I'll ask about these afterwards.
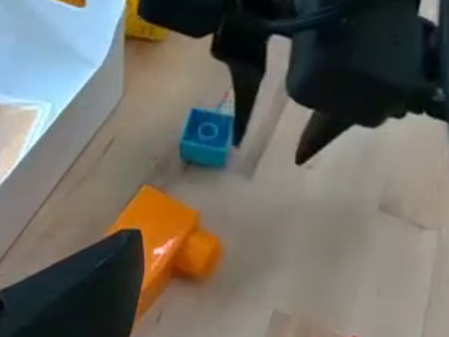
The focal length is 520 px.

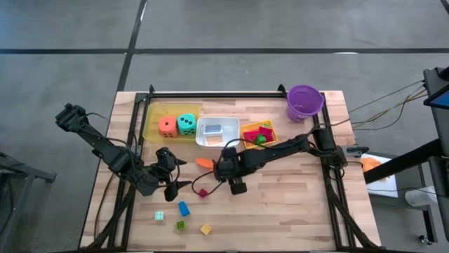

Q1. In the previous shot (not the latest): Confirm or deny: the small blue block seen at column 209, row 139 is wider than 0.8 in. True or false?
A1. True

